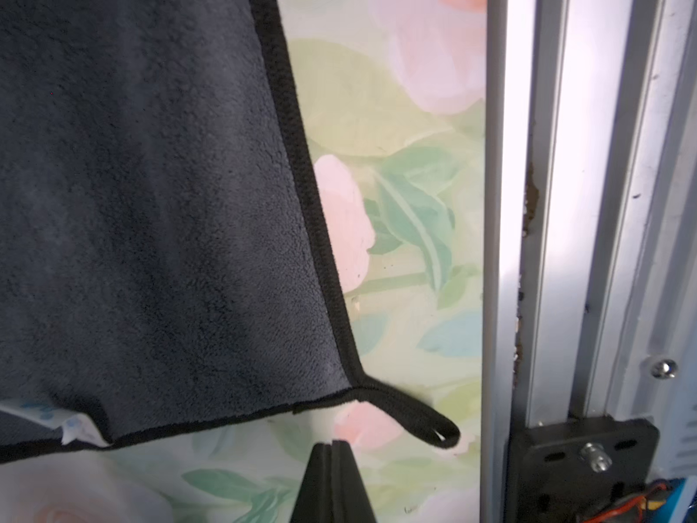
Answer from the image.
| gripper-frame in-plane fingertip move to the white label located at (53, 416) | Left by 134 mm / down by 32 mm. |
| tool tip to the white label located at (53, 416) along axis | 33 mm. |
